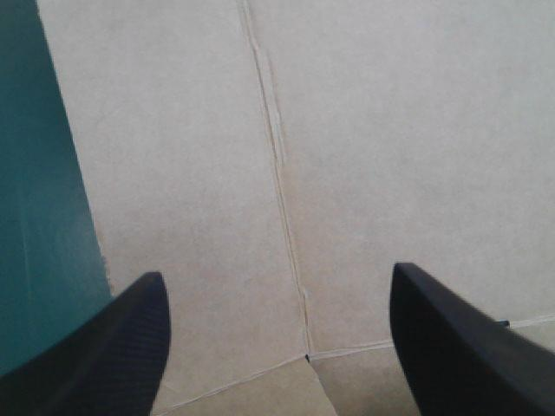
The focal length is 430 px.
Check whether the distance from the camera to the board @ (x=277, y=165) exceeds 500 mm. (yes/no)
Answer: No
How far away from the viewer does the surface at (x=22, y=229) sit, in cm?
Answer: 25.7 cm
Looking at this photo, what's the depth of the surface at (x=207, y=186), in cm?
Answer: 25.2 cm
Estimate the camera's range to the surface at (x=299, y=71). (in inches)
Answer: 9.5 in
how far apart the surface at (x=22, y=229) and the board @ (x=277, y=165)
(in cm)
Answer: 15.6 cm
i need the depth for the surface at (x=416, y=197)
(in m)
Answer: 0.247 m
